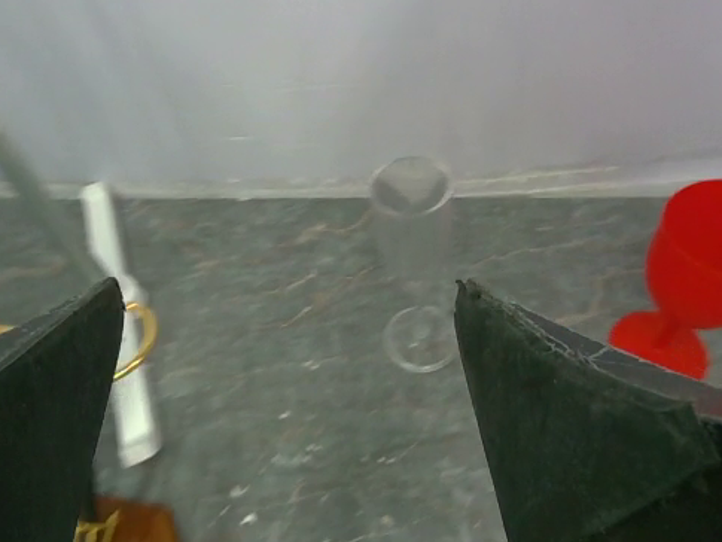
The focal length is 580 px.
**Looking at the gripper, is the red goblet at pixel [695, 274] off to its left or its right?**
Right, that's it.

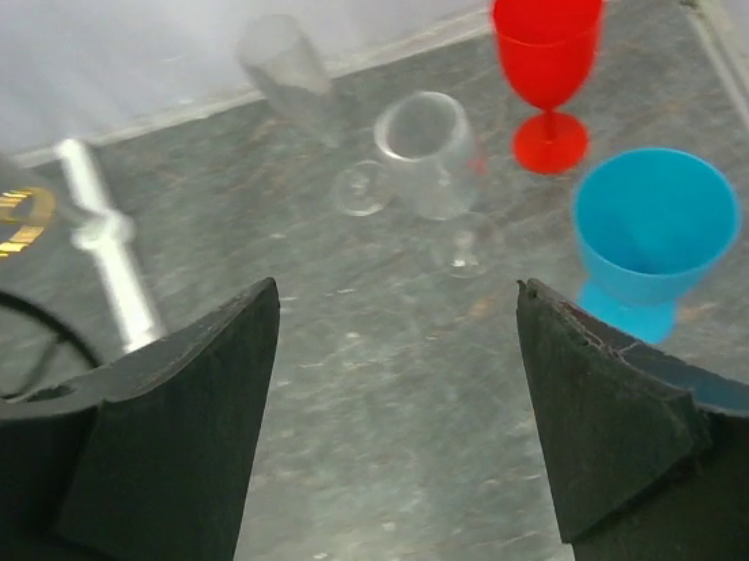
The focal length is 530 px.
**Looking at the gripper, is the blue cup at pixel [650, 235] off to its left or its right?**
Right, that's it.

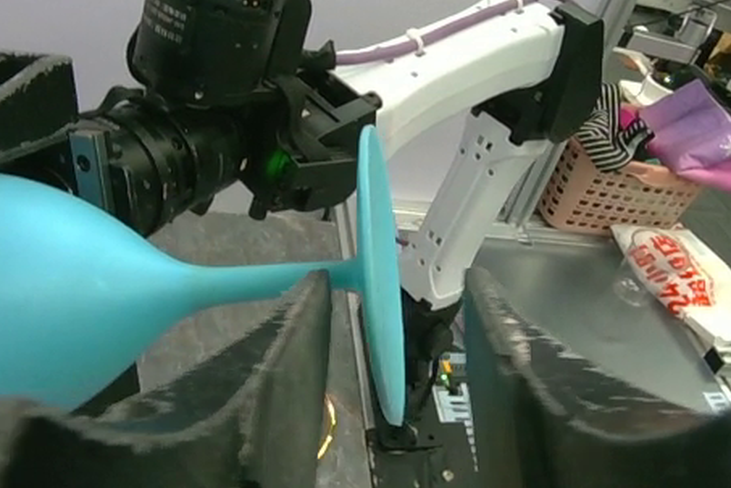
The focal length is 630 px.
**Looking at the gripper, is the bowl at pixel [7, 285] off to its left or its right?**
Left, that's it.

